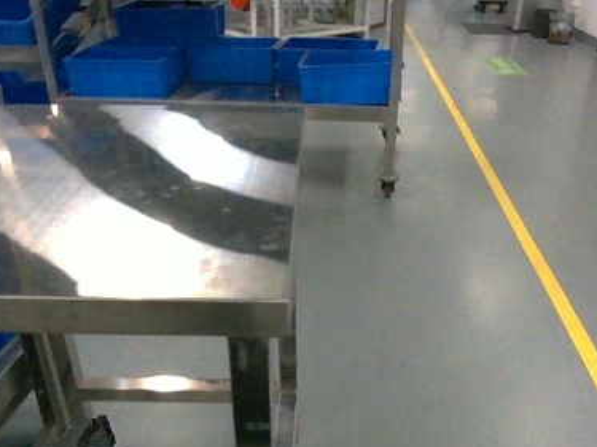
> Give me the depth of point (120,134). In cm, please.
98.0cm.
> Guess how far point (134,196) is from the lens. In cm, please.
75.4cm.
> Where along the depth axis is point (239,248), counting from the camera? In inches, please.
24.5in.
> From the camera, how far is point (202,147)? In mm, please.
923mm.
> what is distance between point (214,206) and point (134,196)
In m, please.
0.102m.
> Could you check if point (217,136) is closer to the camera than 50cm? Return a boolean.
False
